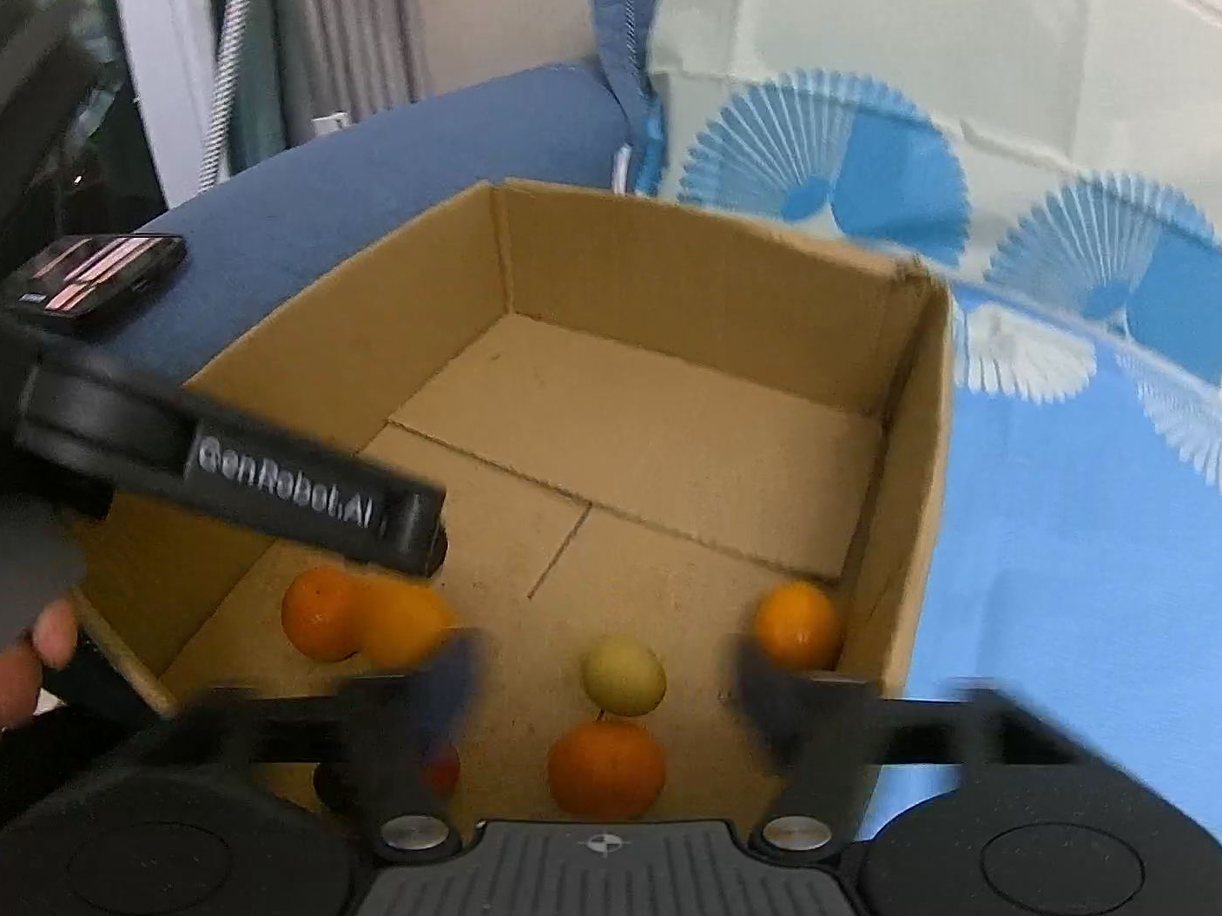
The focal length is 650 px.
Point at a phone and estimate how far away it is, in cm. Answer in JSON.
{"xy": [80, 284], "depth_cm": 23.6}
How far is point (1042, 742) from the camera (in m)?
0.071
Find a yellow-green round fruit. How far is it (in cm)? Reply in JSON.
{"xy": [624, 679], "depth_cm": 21.8}
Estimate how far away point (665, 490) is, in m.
0.331
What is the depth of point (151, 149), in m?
0.741
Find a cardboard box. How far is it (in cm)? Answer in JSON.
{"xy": [663, 413], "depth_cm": 37.0}
